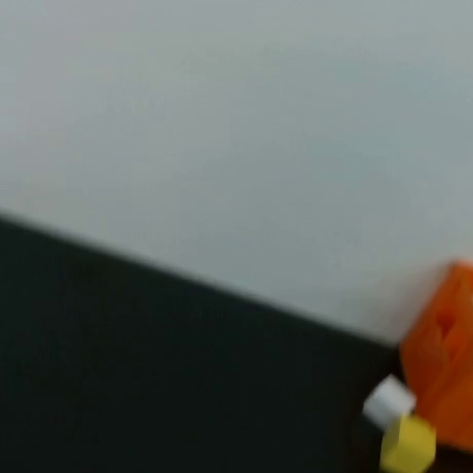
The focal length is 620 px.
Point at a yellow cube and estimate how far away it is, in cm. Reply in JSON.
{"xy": [409, 439], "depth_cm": 55.3}
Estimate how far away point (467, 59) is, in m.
0.55
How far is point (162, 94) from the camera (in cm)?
56.2
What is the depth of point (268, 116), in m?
0.57
